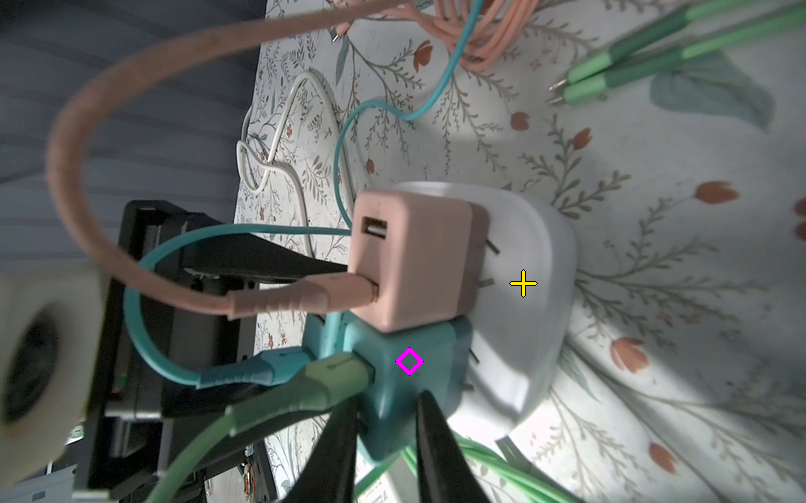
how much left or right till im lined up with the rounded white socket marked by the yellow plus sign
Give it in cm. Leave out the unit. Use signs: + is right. 4.7
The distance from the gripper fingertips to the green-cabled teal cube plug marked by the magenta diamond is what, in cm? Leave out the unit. 2.0
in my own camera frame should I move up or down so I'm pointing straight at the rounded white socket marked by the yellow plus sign up
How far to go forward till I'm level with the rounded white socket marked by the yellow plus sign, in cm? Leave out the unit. 1.9
